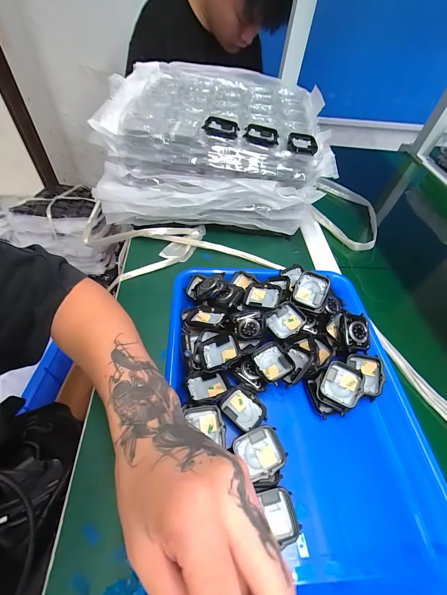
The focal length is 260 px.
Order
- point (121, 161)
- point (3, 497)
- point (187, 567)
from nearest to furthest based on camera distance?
point (187, 567) < point (3, 497) < point (121, 161)

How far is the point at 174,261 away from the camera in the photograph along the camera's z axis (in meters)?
0.404

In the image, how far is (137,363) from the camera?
0.225m

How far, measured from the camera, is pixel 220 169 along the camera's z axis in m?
0.381

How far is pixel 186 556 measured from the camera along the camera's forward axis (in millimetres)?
112

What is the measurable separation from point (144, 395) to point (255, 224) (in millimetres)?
338

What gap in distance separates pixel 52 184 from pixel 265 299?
1.186m

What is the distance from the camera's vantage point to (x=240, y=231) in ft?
1.506

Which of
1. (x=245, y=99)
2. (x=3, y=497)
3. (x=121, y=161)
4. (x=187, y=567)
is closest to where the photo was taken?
(x=187, y=567)

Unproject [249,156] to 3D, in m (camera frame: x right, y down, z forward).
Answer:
(0.036, -0.195, 0.364)

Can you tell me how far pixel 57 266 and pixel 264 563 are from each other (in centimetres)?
30.4

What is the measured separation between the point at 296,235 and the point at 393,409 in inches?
11.33

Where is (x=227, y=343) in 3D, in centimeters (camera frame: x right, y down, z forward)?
(0.5, 5.1, 28.6)

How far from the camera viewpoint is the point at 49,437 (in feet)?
1.212

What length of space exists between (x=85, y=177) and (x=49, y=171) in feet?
1.012

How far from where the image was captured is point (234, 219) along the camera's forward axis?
439 mm

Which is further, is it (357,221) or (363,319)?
(357,221)

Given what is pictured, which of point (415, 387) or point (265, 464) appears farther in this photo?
point (415, 387)

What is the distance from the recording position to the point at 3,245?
26.1 cm

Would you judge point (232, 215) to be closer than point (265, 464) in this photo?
No

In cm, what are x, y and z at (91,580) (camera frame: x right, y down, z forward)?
(-9.9, 21.4, 19.8)

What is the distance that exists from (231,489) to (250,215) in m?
0.382

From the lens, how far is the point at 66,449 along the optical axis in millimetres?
364
